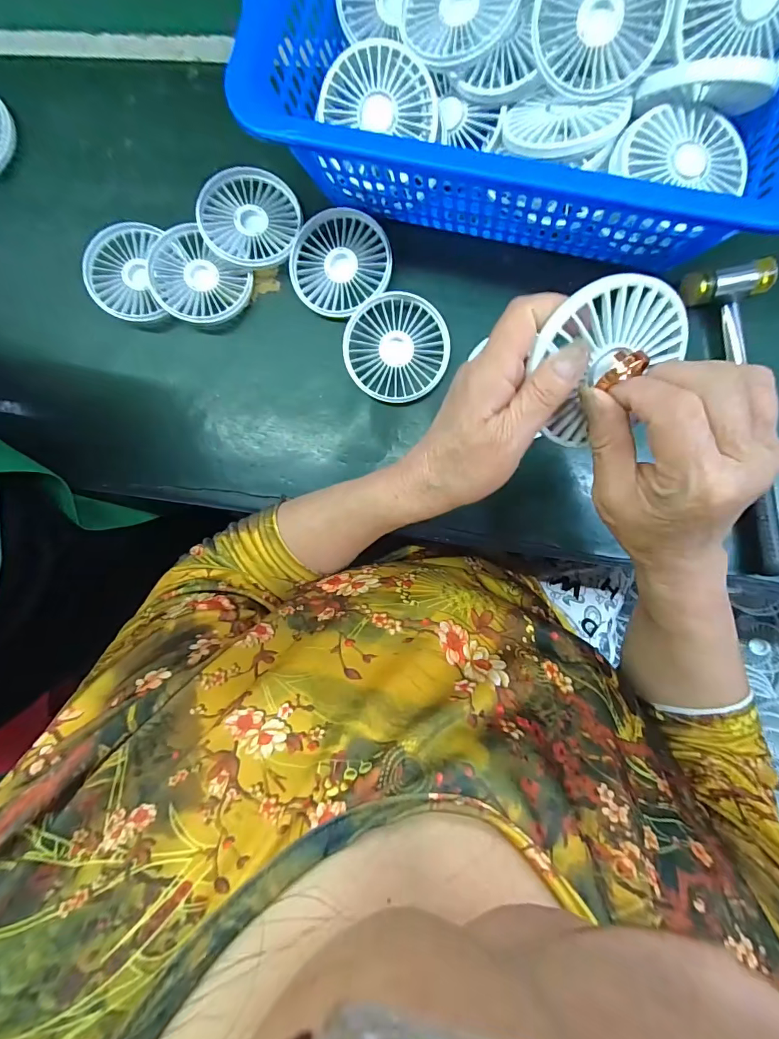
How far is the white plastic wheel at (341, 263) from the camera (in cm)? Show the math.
Edge pixels: (340, 208), (340, 319)
Physical span ≈ 9.8 cm
Apparent span = 319 - 208 = 111 px
Focal length ≈ 420 px
Distance from the camera = focal length × physical span / apparent span = 420 × 9.8 / 111 = 37.1 cm
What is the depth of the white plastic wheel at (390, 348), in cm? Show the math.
Edge pixels: (396, 291), (396, 405)
Physical span ≈ 9.8 cm
Apparent span = 405 - 291 = 114 px
Distance from the camera = focal length × physical span / apparent span = 420 × 9.8 / 114 = 36.1 cm
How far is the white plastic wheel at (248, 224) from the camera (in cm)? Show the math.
Edge pixels: (195, 218), (302, 218)
Physical span ≈ 9.5 cm
Apparent span = 302 - 195 = 107 px
Distance from the camera = focal length × physical span / apparent span = 420 × 9.5 / 107 = 37.3 cm
